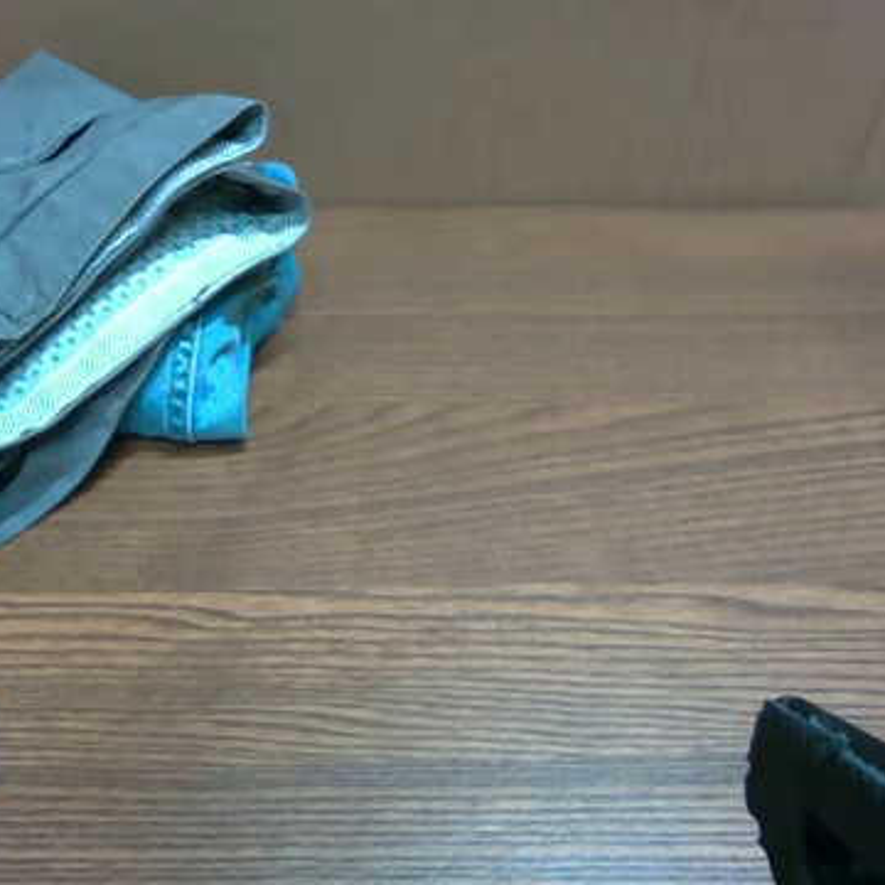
(1) How far do the fingertips need to slide left or right to match up with the blue fabric at [190, 404] (centimeters)? Roughly is fine. Write numbers in words.
Solution: Left eight centimetres.
(2) How far must the jaws travel forward to reach the level of the blue fabric at [190, 404] (centimeters)? Roughly is fine. Write numbers in words.
Solution: Twenty-six centimetres.
